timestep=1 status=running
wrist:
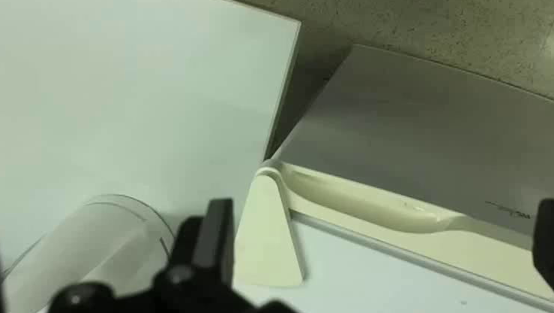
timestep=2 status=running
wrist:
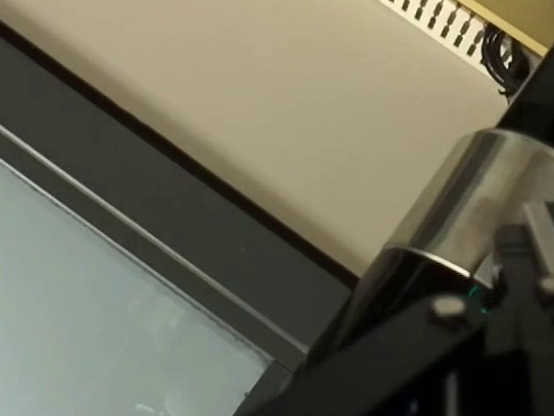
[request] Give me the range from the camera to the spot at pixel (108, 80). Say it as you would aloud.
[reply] Sixty-four centimetres.
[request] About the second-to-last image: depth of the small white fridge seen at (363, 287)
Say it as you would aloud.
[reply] Forty-eight centimetres.
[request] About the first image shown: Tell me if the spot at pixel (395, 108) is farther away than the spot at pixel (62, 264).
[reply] Yes.
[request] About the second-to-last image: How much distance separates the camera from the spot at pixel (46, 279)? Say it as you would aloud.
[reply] Fifty-three centimetres.
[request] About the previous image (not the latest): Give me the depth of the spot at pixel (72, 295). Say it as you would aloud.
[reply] Eleven centimetres.
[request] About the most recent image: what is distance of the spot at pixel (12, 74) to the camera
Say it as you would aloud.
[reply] Sixty-six centimetres.
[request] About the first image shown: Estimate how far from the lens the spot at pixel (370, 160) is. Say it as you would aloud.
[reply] Fifty-five centimetres.
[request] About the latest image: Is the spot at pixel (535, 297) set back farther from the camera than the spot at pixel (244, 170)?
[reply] No.
